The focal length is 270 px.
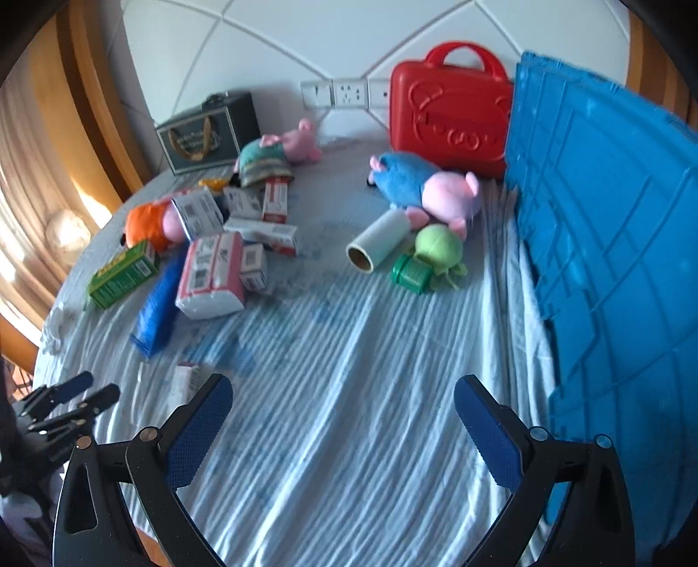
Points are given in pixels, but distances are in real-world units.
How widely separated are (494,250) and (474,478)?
12.19 inches

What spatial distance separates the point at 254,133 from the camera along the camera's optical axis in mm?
607

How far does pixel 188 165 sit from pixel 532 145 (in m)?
0.800

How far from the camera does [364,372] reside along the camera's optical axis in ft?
0.928

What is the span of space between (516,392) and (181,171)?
91.0 cm

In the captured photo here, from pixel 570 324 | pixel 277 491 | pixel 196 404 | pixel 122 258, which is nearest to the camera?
pixel 196 404

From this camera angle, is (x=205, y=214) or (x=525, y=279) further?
(x=205, y=214)

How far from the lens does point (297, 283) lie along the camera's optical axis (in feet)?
1.183

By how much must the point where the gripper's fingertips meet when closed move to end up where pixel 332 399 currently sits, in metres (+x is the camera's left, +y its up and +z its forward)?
(0.014, -0.070, 0.138)

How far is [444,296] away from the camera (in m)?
0.328

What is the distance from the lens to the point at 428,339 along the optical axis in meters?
0.297

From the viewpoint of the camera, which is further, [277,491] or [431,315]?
[431,315]

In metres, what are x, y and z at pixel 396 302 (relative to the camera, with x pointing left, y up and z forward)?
(-0.065, -0.006, 0.330)

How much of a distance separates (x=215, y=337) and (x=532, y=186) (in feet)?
1.451

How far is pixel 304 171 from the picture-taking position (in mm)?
539

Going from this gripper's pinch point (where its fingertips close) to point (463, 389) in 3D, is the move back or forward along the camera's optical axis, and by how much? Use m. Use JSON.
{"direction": "back", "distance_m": 0.029}

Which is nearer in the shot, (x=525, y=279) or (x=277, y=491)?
(x=277, y=491)

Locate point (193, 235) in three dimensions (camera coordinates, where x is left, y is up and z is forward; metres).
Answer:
(0.246, 0.101, 0.382)

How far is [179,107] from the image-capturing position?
0.549m

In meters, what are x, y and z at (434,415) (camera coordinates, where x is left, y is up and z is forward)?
(-0.093, -0.121, 0.247)

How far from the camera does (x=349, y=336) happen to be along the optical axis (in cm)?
30.9

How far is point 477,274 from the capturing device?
340 millimetres

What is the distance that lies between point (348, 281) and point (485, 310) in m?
0.182

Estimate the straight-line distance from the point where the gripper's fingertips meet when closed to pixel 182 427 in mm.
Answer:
81

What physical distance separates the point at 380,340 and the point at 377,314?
0.118ft

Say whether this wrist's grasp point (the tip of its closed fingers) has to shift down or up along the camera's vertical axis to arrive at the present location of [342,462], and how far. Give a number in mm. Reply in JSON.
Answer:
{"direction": "down", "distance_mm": 125}

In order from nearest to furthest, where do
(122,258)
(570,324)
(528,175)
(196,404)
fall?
(196,404), (570,324), (528,175), (122,258)
